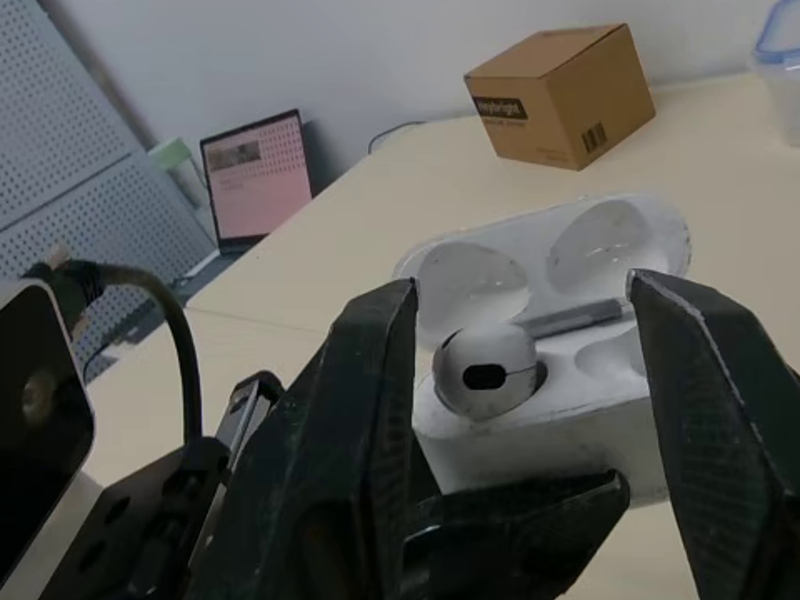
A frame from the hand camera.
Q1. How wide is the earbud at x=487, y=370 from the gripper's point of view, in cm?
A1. 1.7 cm

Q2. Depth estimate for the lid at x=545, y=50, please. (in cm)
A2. 59.3 cm

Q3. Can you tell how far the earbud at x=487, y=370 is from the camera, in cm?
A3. 10.4 cm

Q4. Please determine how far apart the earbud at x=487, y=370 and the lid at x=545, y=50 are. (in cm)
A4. 52.8 cm

